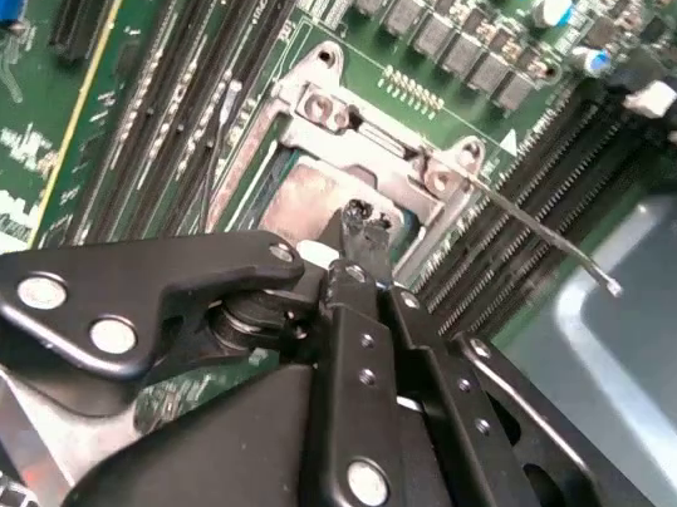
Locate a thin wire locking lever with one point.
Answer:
[554, 235]

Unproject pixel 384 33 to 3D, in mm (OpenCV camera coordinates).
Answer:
(14, -66, 150)

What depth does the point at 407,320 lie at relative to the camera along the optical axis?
4.67 inches

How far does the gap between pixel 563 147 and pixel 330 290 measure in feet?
0.34

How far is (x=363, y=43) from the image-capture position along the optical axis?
15.1 cm

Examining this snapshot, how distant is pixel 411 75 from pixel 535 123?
0.04 m

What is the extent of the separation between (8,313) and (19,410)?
0.01 m

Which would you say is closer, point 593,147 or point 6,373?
point 6,373

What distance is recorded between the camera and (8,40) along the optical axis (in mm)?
145

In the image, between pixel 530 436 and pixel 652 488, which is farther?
pixel 652 488

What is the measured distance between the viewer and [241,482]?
61 mm

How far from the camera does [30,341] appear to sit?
2.45 inches

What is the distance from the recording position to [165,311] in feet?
0.28

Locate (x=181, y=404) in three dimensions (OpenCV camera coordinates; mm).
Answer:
(-68, 66, 211)

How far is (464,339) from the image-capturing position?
4.79 inches

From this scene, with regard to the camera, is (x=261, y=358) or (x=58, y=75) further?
(x=261, y=358)

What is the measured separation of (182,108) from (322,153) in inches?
1.80

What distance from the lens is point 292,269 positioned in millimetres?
112
